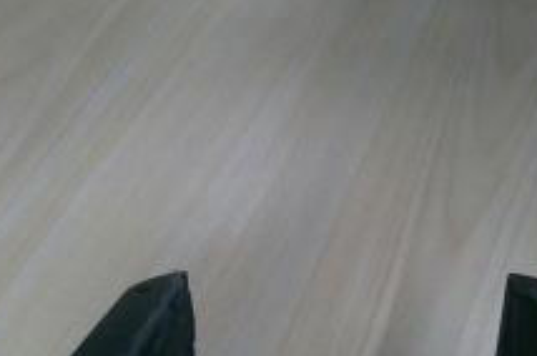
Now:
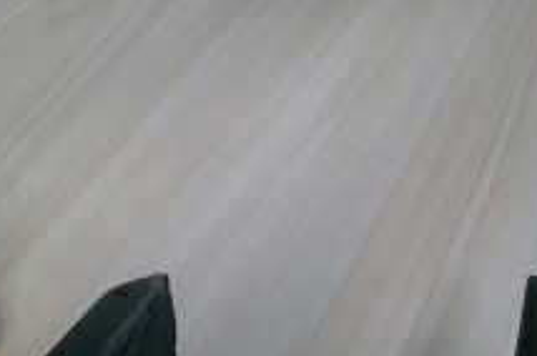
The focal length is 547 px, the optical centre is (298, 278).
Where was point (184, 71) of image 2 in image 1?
[64, 214]
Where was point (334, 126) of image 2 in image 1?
[225, 269]
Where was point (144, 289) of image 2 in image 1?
on the gripper
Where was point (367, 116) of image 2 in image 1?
[259, 253]
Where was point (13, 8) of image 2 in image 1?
out of view
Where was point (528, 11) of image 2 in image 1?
[422, 116]
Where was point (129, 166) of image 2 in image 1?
[4, 336]
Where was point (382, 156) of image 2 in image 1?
[276, 301]
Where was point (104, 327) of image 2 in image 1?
on the gripper
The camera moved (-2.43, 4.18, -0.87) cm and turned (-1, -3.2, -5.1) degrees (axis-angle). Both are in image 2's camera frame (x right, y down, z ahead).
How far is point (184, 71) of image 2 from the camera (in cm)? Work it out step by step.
Match in image 1: (64, 214)
Lens distortion: small
Without the rotation = (64, 214) rotated by (1, 3.2, 5.1) degrees = (106, 187)
Parallax in y = 187 − 71 = 116 px
Pixels from centre = 187 − 278 = -91 px
Depth = (focal length × move down − pixels from centre × move ahead) ÷ parallax = (547 × 4.18 − (-91) × (-0.87)) ÷ 116 = (2286.46 − 79.17) ÷ 116 = 2207.29 ÷ 116 = 19.0 cm
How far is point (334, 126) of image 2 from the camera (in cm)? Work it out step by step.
Match in image 1: (225, 269)
Lens distortion: small
Without the rotation = (225, 269) rotated by (1, 3.2, 5.1) degrees = (257, 254)
Parallax in y = 254 − 126 = 128 px
Pixels from centre = 254 − 278 = -24 px
Depth = (focal length × move down − pixels from centre × move ahead) ÷ parallax = (547 × 4.18 − (-24) × (-0.87)) ÷ 128 = (2286.46 − 20.88) ÷ 128 = 2265.58 ÷ 128 = 17.7 cm
